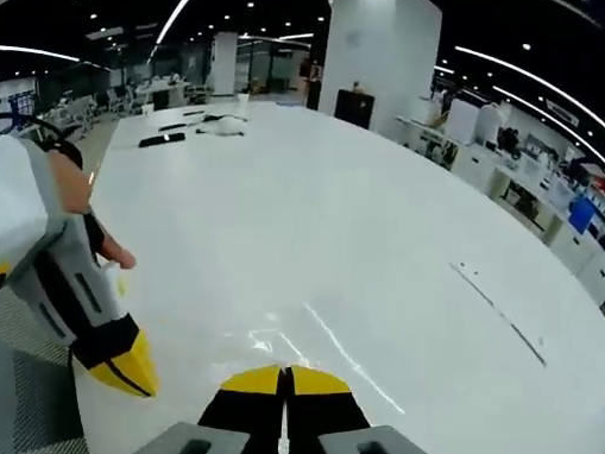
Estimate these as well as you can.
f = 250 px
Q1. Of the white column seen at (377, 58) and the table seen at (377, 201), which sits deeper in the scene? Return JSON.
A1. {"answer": "white column"}

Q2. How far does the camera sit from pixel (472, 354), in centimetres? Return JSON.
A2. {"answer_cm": 24.8}

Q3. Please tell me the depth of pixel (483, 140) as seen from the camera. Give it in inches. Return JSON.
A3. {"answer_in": 110.5}

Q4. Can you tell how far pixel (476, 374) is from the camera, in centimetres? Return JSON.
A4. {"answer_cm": 22.2}

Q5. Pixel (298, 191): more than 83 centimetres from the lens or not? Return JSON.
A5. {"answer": false}

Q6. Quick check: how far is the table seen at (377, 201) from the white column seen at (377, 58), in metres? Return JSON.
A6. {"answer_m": 2.366}

